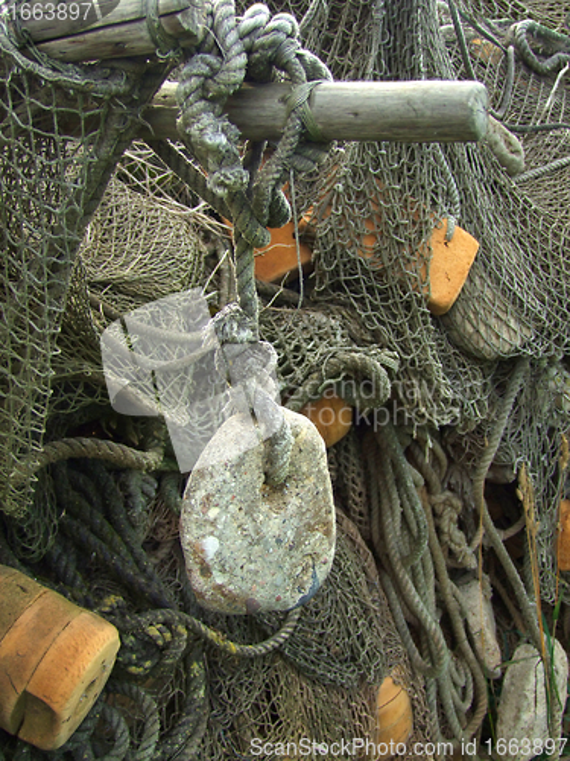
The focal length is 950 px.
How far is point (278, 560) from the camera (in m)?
1.00
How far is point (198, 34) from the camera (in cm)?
88.3
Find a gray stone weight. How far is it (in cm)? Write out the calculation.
Position in the image: (257, 521)
Edge pixels: (247, 612), (283, 410)
Apparent size = √((283 - 247)² + (612 - 410)²) = 205 px
True size ≈ 21.2 cm
Distance from the camera = focal length · true size / apparent size = 950 · 21.2 / 205 = 98.2 cm
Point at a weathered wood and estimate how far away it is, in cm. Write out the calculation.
Position in the image: (348, 111)
Edge pixels: (145, 114), (485, 111)
Apparent size = √((485 - 145)² + (114 - 111)²) = 340 px
True size ≈ 31.1 cm
Distance from the camera = focal length · true size / apparent size = 950 · 31.1 / 340 = 86.9 cm
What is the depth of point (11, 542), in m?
1.18
